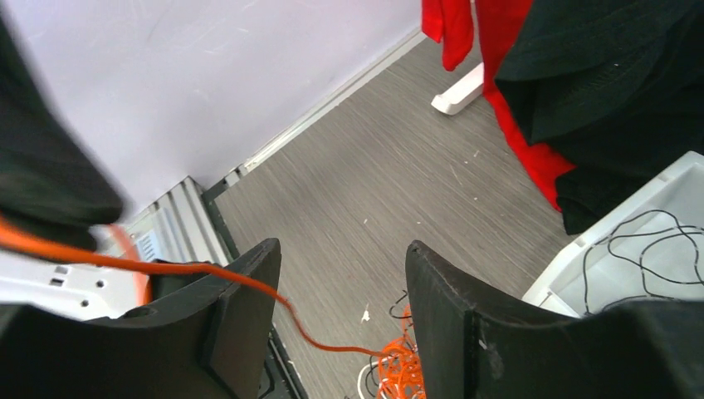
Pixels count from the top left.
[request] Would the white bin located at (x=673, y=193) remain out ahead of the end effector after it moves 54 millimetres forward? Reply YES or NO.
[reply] YES.
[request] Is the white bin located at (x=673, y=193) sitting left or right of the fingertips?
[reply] Right.
